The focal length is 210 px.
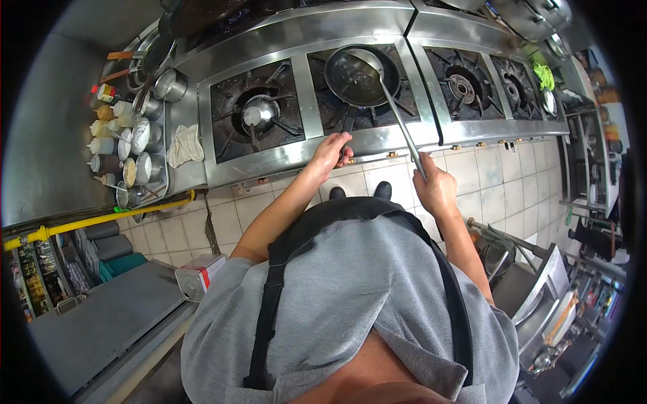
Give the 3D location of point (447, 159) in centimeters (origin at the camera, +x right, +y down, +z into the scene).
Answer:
(88.3, -28.5, 122.0)

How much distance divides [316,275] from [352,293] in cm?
4.5

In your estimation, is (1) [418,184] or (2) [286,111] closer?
(1) [418,184]

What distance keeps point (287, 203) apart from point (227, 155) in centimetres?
33.0

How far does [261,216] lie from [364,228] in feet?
0.680

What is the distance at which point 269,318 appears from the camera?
0.557 feet

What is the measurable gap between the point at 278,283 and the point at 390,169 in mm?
1239

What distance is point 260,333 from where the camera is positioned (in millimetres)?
157

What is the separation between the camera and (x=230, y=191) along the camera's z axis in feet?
4.588

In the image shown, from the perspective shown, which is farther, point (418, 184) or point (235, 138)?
point (235, 138)

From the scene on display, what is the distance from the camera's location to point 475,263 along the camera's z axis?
12.19 inches

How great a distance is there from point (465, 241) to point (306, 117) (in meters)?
0.516

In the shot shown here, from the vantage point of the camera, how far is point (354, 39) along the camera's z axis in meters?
0.532

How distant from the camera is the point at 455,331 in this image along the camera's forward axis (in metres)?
0.135

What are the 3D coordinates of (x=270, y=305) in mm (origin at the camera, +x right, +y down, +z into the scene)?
(-48, 102, 182)

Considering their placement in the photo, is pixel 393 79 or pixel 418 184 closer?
pixel 418 184

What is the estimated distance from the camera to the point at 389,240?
0.257 metres

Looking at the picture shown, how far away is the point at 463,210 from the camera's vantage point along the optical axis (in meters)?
1.258

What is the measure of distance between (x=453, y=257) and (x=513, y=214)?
1606 mm

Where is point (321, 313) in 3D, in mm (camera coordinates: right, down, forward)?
(2, 105, 173)

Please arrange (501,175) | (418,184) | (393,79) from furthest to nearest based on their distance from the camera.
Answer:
(501,175) → (393,79) → (418,184)

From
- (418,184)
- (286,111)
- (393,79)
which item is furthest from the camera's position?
(286,111)

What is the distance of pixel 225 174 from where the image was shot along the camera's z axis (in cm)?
61.3
